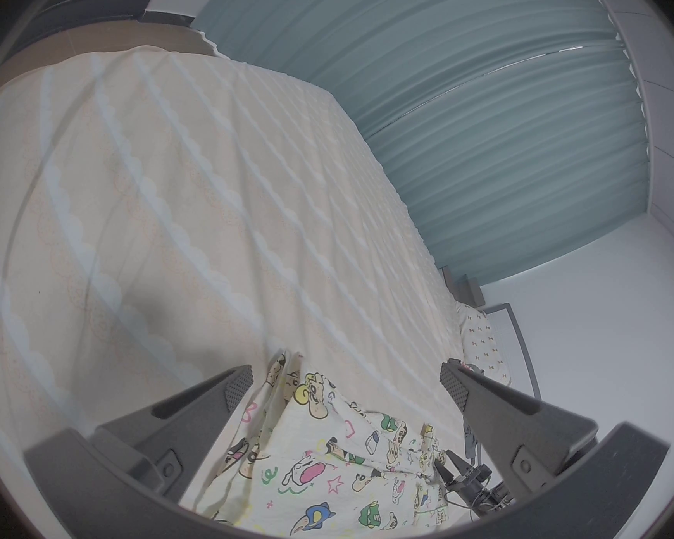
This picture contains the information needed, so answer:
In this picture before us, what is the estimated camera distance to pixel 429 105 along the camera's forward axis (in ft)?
3.042

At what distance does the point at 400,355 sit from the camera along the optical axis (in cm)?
40.7

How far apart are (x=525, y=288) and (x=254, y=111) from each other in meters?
2.176

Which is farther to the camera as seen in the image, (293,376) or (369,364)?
(369,364)

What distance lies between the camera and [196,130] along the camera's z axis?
0.190 meters

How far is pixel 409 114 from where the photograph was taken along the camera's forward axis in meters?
0.995

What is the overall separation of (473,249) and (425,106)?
3.932ft

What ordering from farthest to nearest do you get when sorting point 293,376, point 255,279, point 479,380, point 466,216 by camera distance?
point 466,216 → point 255,279 → point 293,376 → point 479,380

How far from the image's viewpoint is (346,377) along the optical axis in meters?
0.255

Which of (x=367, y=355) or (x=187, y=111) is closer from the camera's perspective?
(x=187, y=111)

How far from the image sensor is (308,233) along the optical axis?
30.4 centimetres

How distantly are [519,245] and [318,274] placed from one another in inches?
77.12

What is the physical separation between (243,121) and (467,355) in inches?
58.17

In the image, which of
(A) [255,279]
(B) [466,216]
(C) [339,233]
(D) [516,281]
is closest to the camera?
(A) [255,279]

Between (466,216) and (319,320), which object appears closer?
(319,320)

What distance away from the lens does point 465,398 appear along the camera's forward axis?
0.222 feet

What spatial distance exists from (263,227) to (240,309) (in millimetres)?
107

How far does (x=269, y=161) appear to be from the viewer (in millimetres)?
287

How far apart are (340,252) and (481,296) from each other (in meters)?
1.856

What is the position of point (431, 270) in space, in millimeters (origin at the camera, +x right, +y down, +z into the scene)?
(542, 4, 1082)

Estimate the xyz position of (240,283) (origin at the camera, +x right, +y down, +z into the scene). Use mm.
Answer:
(-94, 14, 186)

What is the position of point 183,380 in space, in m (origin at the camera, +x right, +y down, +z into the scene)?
(-0.114, 0.081, 0.115)

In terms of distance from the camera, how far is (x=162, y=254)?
0.135 m
